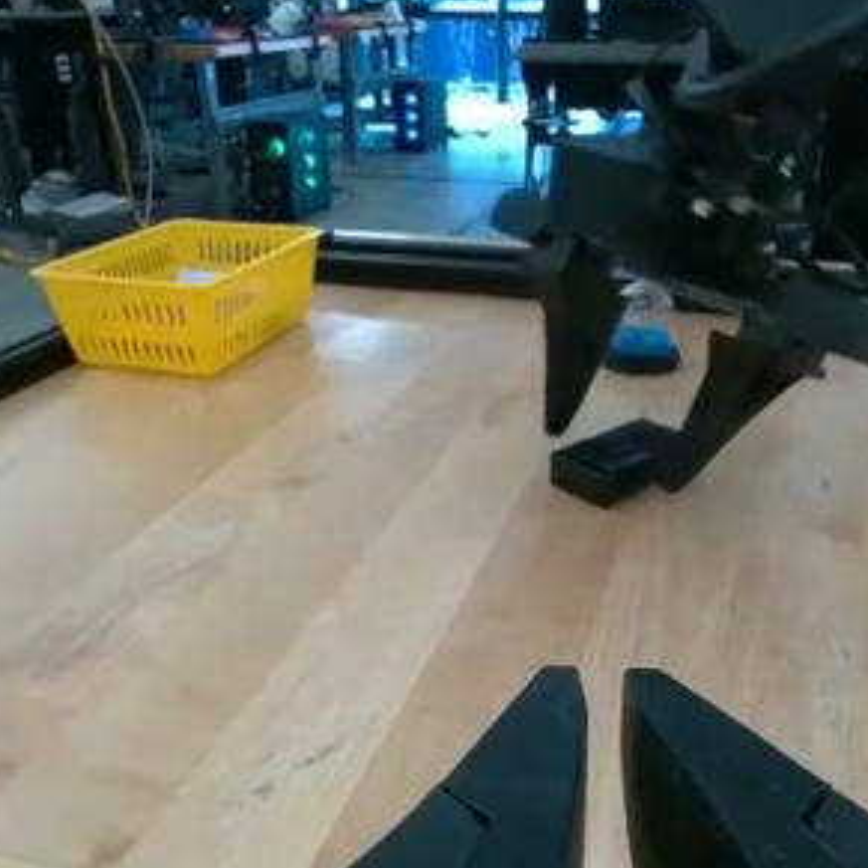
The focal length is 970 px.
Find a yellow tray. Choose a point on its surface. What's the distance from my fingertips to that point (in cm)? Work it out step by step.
Where the fingertips would meet: at (598, 701), depth ~ 11.0 cm
Yellow tray: at (147, 323), depth ~ 52.7 cm
Forward = object depth - fingertip depth = 52.7 - 11.0 = 41.7 cm
Right of the fingertips ~ -20.8 cm
Down from the fingertips ~ -13.3 cm
Total distance = sqrt(forward**2 + right**2 + down**2) = sqrt(41.7**2 + (-20.8)**2 + (-13.3)**2) = 48.5 cm
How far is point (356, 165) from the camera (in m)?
4.517
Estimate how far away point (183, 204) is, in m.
3.957
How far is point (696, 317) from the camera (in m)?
0.642
